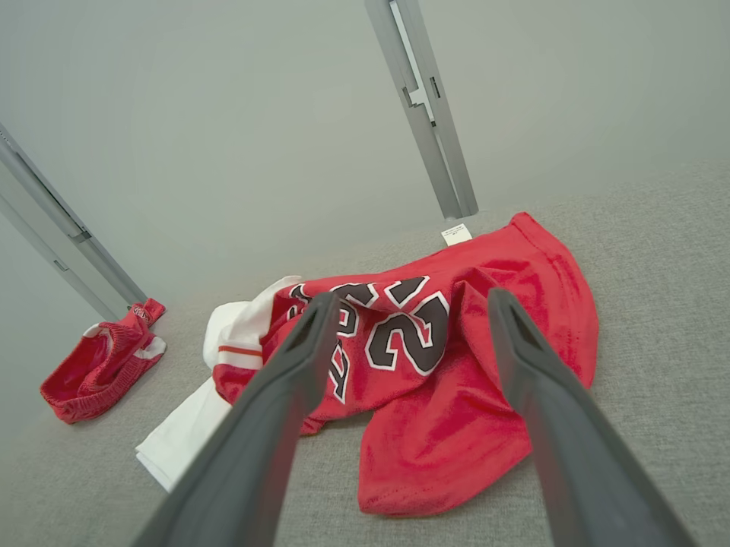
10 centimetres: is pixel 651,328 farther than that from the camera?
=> yes
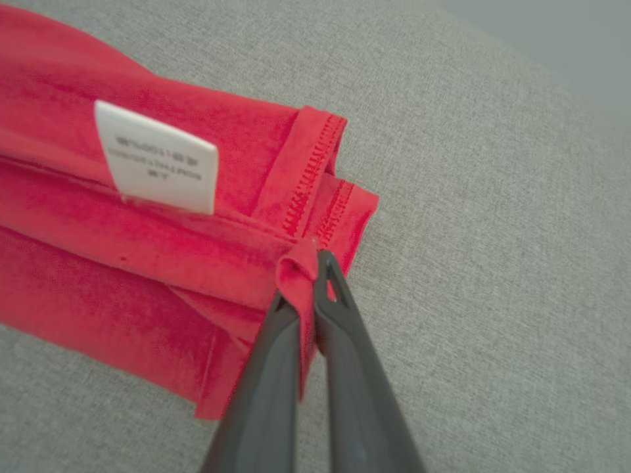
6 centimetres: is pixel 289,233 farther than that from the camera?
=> yes
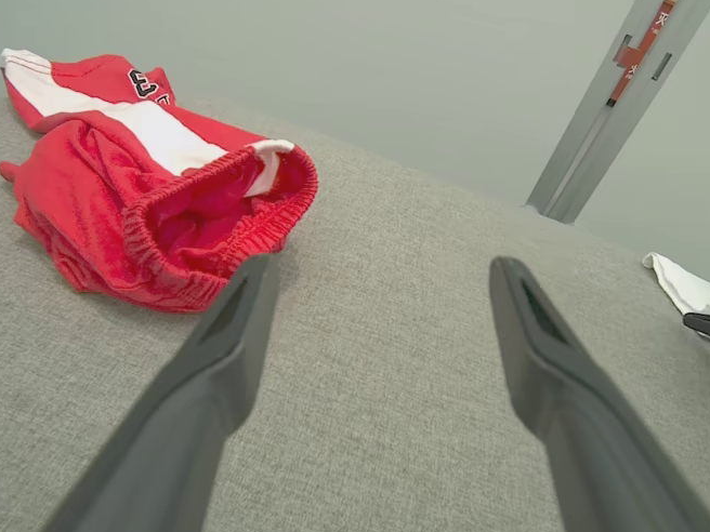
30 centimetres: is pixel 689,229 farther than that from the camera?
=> yes
